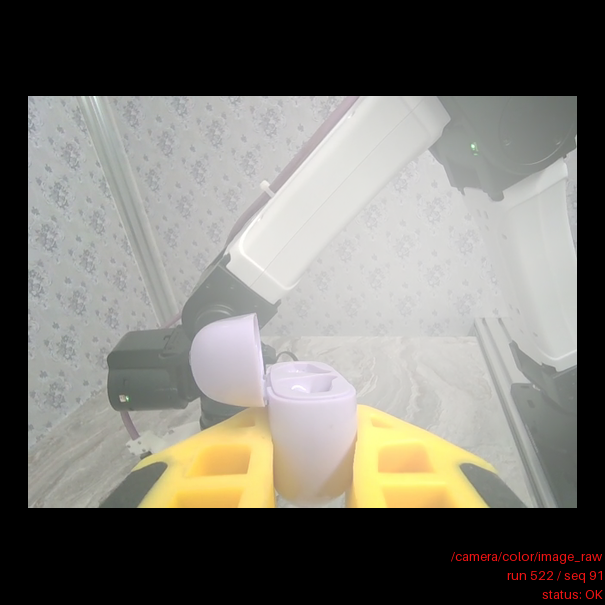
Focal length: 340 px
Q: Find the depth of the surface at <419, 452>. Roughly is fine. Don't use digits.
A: Three inches
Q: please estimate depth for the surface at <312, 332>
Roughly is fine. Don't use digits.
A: Thirty-two inches
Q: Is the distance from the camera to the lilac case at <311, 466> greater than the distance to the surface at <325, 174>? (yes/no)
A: No
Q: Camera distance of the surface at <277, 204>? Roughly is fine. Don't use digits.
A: Ten inches
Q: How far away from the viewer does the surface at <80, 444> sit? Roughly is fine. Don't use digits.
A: Twenty-one inches
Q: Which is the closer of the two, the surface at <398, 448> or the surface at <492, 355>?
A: The surface at <398, 448>
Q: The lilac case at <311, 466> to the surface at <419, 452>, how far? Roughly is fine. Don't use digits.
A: One inch
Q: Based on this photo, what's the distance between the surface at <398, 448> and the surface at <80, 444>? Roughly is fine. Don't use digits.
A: Twenty-four inches
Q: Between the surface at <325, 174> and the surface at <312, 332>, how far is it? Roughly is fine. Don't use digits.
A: Twenty-three inches
